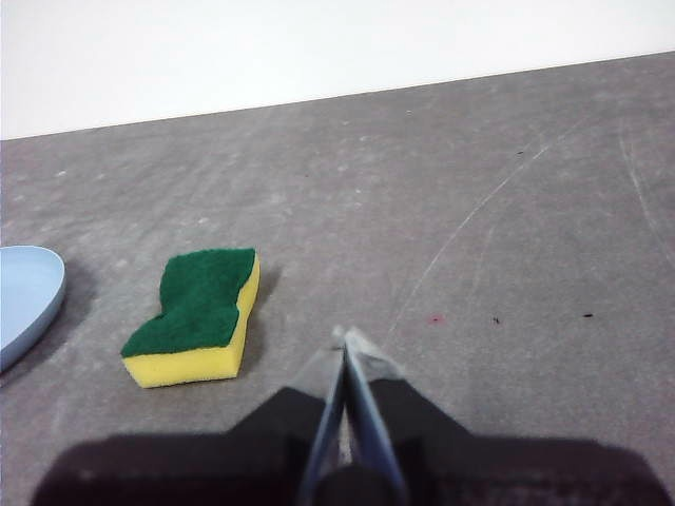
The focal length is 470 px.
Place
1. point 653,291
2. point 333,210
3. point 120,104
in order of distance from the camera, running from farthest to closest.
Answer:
point 120,104
point 333,210
point 653,291

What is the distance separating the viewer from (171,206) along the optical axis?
1.679 feet

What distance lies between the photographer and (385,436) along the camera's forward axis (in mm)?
80

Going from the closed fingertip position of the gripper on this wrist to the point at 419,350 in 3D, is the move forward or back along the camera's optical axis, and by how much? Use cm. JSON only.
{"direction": "forward", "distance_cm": 15.1}

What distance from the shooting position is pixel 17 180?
0.660 metres

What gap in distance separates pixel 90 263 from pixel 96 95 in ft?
1.563

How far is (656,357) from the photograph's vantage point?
9.98 inches

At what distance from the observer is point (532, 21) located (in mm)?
657

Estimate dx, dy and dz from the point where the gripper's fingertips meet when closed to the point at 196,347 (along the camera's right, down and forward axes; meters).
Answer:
(-0.086, 0.029, 0.140)

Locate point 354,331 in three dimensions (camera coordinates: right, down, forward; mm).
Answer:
(6, 52, 307)

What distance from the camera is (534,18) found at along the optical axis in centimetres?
65.5

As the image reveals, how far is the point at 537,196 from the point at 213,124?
1.673 ft

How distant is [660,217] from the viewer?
1.159 ft

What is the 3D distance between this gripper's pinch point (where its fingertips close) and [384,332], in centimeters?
17.1

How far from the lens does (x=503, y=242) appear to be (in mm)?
360

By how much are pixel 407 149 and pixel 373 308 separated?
0.875 feet

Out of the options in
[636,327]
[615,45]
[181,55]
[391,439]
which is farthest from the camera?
[181,55]

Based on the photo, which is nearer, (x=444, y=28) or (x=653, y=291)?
(x=653, y=291)

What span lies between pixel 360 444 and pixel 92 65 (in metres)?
0.842

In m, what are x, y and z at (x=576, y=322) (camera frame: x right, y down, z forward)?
(0.136, 0.042, 0.283)

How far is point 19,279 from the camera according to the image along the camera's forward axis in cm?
41.2

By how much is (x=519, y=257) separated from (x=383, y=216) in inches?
4.94

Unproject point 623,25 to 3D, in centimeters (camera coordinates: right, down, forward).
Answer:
(37.8, -30.8, 64.7)

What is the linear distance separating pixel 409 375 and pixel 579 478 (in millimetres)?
222

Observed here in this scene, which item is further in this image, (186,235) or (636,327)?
(186,235)

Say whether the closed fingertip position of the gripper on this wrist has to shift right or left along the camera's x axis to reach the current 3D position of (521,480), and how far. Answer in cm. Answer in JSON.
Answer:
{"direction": "right", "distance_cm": 2.0}

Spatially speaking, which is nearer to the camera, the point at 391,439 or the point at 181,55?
the point at 391,439
